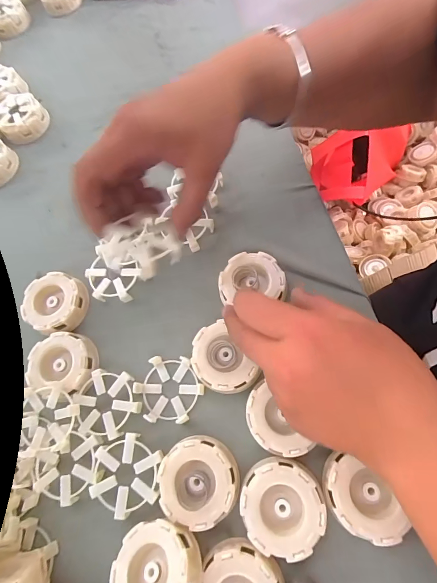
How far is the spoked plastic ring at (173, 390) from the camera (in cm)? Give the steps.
Opposite edges: (132, 390), (204, 390)
Real size ≈ 6.4 cm
Size in pixels = 204 − 132 = 72 px
Focal length ≈ 320 px
Distance from the camera = focal length × real size ÷ size in pixels = 320 × 6.4 ÷ 72 = 28.4 cm
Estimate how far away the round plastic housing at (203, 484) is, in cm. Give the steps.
Opposite edges: (198, 435), (198, 532)
Real size ≈ 7.6 cm
Size in pixels = 532 − 435 = 97 px
Distance from the camera = focal length × real size ÷ size in pixels = 320 × 7.6 ÷ 97 = 25.1 cm
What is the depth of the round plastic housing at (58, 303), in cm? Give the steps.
Opposite edges: (20, 305), (88, 305)
Real size ≈ 6.8 cm
Size in pixels = 88 − 20 = 68 px
Distance from the camera = focal length × real size ÷ size in pixels = 320 × 6.8 ÷ 68 = 32.0 cm
